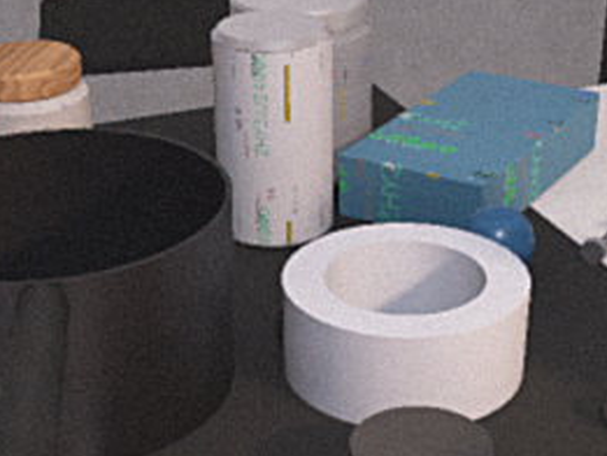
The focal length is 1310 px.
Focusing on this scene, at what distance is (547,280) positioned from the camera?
0.715 m

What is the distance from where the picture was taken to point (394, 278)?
661mm

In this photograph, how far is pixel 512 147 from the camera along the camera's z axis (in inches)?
30.70

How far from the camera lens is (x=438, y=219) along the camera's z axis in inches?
29.78

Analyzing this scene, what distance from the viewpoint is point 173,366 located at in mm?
562

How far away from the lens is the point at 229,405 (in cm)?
60.6

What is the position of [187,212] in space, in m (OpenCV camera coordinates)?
(-0.058, -0.008, 0.656)

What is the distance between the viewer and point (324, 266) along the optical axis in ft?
2.061

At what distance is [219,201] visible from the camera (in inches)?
24.48

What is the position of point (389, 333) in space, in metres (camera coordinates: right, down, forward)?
(0.037, 0.046, 0.570)

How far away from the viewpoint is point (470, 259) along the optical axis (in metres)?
0.636
